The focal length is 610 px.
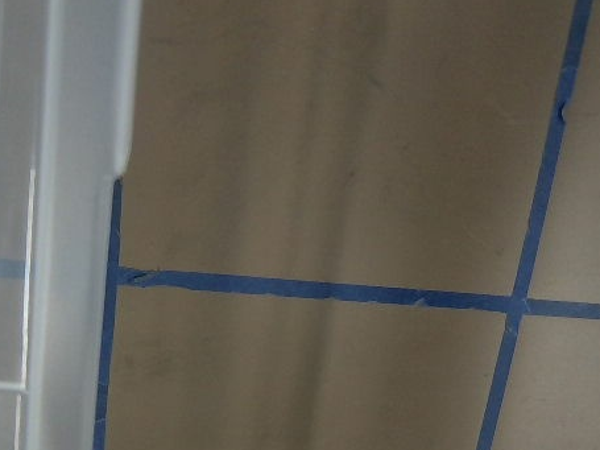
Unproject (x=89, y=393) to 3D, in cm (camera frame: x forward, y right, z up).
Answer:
(32.6, -11.5, -9.2)

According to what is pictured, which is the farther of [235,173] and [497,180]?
[497,180]

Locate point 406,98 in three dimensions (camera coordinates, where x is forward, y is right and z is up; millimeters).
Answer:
(332, 56, 67)

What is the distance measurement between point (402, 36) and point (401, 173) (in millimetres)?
71

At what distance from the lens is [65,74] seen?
0.957 ft

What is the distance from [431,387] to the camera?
0.372 m

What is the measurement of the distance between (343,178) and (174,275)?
10.4 centimetres

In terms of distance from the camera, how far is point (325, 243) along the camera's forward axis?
0.338 metres

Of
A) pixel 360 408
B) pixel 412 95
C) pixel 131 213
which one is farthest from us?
pixel 360 408

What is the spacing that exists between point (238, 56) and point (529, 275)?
0.211 meters

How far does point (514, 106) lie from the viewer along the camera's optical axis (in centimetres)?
34.6

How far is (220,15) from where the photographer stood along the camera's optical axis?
0.995 ft

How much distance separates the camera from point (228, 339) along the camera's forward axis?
0.337 meters

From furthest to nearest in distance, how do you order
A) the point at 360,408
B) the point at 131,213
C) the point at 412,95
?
1. the point at 360,408
2. the point at 412,95
3. the point at 131,213

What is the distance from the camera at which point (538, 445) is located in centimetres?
39.7

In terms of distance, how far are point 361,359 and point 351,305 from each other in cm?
3.5

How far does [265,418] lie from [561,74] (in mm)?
254

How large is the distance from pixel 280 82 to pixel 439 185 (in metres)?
0.105

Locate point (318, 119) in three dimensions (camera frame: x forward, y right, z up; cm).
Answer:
(32.4, 0.9, 5.5)

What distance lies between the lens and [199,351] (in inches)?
13.19

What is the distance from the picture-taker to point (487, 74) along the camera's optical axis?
1.113 feet

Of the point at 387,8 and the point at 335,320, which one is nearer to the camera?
the point at 387,8

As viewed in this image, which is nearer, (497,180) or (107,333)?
(107,333)
